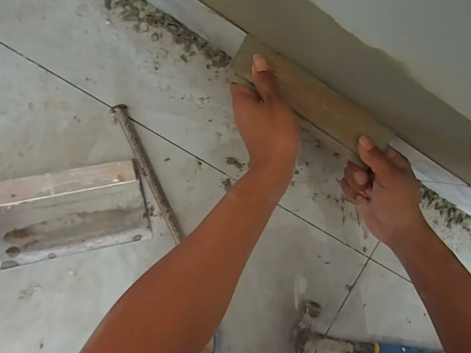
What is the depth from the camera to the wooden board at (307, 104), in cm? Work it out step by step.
Edges: (238, 48), (385, 149)
True span parallel to the image plane ≈ 19.8 cm
Apparent span = √((385 - 238)² + (149 - 48)²) = 178 px
Focal length ≈ 300 px
Depth = focal length × true span / apparent span = 300 × 19.8 / 178 = 33.4 cm
